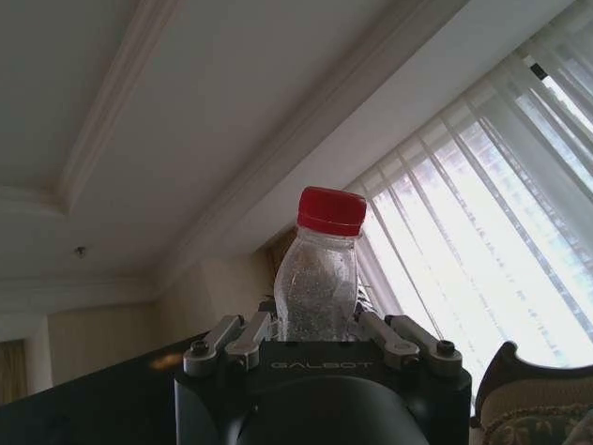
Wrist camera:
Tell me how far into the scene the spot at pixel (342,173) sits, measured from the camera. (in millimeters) 2675mm.
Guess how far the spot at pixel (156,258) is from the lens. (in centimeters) 322.1cm.
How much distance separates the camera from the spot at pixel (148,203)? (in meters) 2.441m.
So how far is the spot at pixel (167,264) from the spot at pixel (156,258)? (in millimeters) 113mm.
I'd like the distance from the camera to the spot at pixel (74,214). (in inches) 87.4in.
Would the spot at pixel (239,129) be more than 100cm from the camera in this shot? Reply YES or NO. YES.
